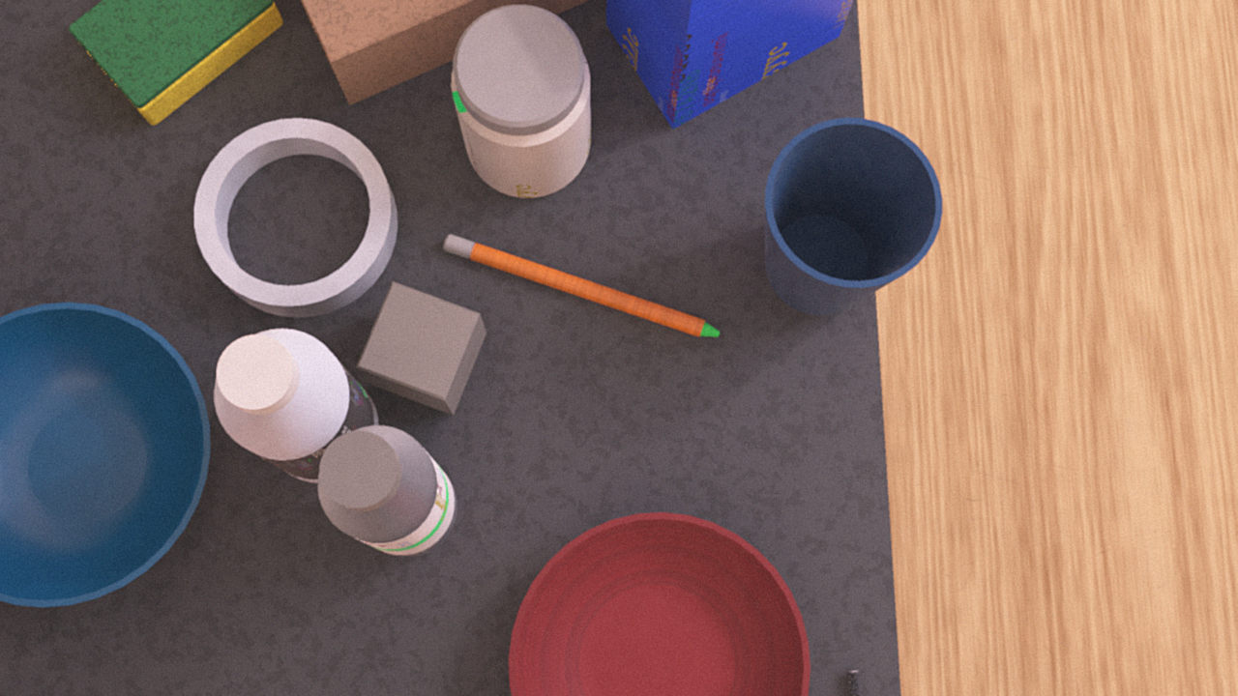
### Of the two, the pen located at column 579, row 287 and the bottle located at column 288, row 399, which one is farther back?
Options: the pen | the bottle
the pen

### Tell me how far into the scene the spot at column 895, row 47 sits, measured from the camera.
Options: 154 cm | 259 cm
154 cm

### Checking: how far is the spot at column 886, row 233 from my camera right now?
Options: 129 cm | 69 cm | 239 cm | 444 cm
69 cm

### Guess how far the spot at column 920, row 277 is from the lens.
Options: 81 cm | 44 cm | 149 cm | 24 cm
149 cm

